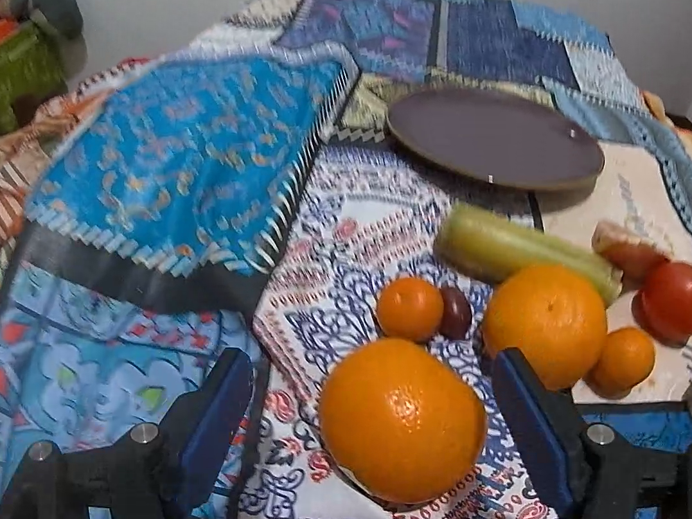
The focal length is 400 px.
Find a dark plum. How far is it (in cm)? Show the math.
Pixel: (456, 311)
Endpoints: (455, 340), (456, 287)
Size in pixels = sqrt((456 - 455)^2 + (340 - 287)^2) = 53 px
Actual size ≈ 2.8 cm
Distance from the camera = focal length * actual size / size in pixels = 400 * 2.8 / 53 = 21.1 cm
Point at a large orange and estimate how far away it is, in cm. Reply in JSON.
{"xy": [403, 420], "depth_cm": 11.8}
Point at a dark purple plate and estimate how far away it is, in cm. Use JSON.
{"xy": [494, 138], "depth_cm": 32.8}
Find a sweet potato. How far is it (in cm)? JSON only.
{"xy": [626, 250], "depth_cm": 20.1}
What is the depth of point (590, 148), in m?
0.308
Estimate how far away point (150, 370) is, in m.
0.172
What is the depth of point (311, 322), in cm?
19.6
